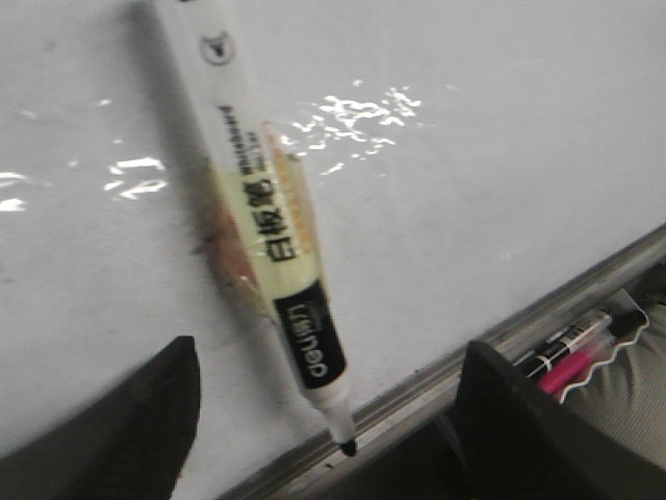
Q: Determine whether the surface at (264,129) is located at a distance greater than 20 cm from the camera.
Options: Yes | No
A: No
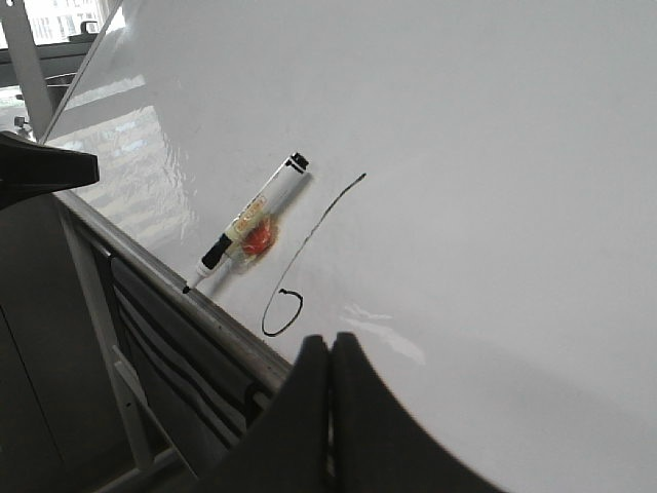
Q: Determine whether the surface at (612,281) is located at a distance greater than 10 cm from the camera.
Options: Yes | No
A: Yes
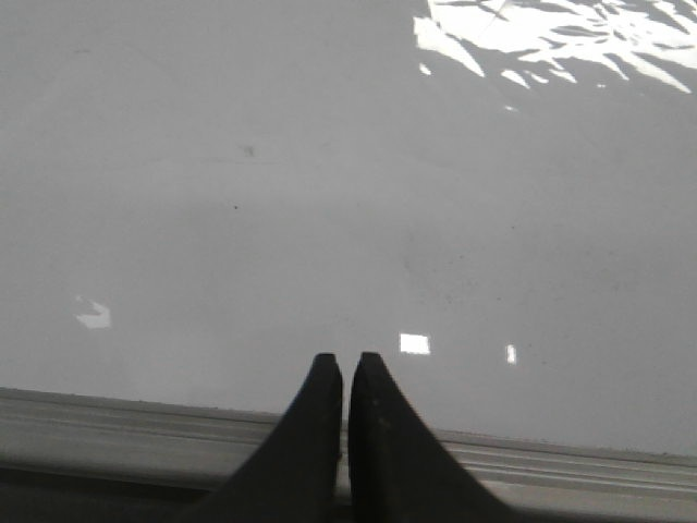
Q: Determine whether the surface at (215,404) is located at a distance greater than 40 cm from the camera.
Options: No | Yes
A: No
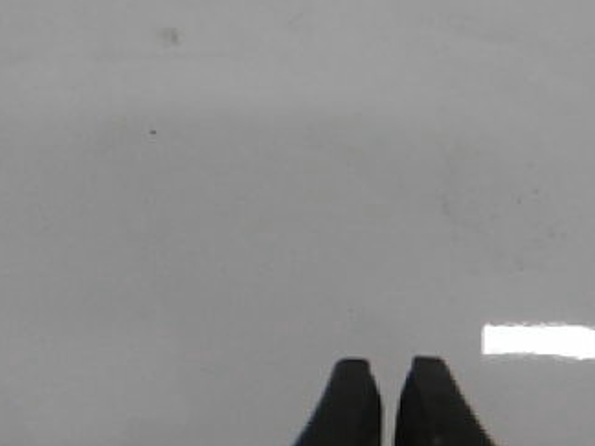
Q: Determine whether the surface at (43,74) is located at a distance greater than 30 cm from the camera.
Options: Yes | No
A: No
